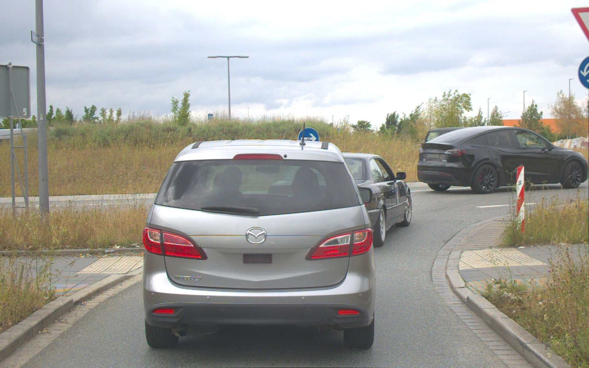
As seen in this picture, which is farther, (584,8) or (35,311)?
(584,8)

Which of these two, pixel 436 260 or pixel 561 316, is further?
pixel 436 260

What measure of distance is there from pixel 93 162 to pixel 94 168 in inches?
31.1

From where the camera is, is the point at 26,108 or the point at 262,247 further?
the point at 26,108

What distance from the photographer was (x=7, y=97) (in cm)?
1750

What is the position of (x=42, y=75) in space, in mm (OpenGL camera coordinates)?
(-3801, 1582, -15988)

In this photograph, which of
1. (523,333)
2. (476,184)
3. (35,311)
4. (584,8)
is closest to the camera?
(523,333)

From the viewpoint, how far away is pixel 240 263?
7448 millimetres

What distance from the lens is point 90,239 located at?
592 inches

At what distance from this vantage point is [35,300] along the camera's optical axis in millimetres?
9224

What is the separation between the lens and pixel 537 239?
14840 millimetres

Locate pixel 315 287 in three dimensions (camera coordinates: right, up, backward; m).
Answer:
(0.16, -0.74, -7.30)

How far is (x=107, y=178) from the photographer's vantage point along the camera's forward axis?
2687 cm

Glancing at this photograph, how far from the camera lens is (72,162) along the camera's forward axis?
31.0 metres

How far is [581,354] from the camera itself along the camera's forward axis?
7.04 m

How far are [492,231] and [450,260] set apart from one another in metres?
3.43

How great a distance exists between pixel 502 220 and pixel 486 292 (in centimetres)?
802

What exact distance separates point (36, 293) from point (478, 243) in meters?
8.26

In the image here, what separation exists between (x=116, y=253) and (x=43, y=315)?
5.52 m

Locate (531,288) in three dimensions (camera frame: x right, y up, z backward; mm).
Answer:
(2259, -1013, -9929)

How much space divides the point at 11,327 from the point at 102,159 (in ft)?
75.3

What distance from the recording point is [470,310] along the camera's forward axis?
33.0 ft

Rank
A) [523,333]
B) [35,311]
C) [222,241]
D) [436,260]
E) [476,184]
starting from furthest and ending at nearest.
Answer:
[476,184]
[436,260]
[35,311]
[523,333]
[222,241]
